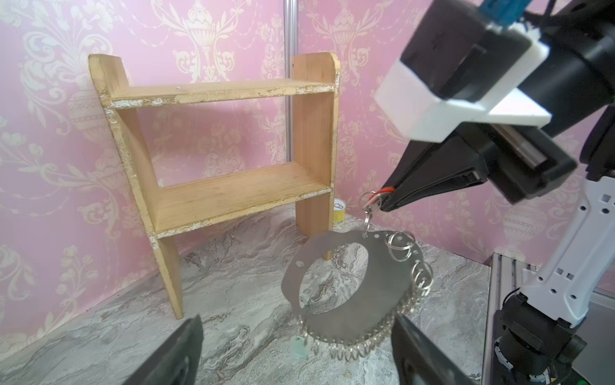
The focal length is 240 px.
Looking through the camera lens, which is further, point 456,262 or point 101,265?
point 456,262

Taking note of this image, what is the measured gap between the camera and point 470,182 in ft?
0.606

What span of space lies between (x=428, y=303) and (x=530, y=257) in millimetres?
341

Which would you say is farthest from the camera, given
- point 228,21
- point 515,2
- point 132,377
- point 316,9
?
point 316,9

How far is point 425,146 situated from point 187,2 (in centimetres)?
65.6

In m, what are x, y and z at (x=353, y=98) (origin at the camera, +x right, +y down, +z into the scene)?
(0.149, -0.287, 0.784)

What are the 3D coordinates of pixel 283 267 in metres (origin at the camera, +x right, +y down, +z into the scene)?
(-0.066, 0.190, 0.642)

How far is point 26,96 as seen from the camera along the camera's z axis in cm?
38.6

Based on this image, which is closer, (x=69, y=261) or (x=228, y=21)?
(x=69, y=261)

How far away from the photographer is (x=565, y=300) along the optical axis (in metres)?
0.345

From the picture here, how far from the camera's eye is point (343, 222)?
2.675 feet

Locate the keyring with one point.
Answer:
(392, 278)

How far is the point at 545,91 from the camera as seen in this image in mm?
140

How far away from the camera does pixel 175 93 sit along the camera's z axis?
36.4cm

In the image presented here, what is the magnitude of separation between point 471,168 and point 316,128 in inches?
17.17

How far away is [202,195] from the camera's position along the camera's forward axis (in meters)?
0.533

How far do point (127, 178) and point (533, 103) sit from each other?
465 mm

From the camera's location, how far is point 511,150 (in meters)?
0.153
